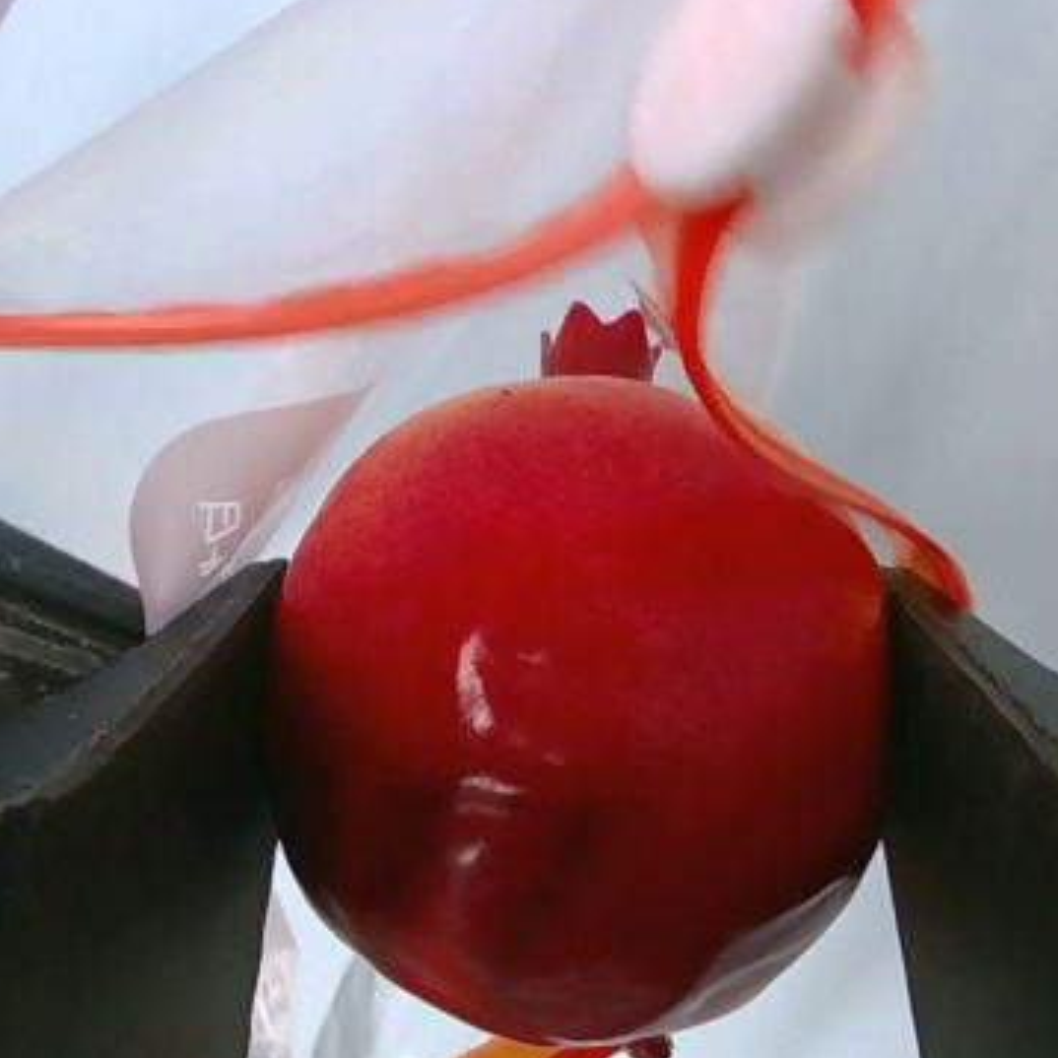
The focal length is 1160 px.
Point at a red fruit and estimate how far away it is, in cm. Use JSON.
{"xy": [565, 660], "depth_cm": 11.0}
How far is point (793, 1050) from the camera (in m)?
0.274
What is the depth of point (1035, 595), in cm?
28.2
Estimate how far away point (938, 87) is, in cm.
34.1
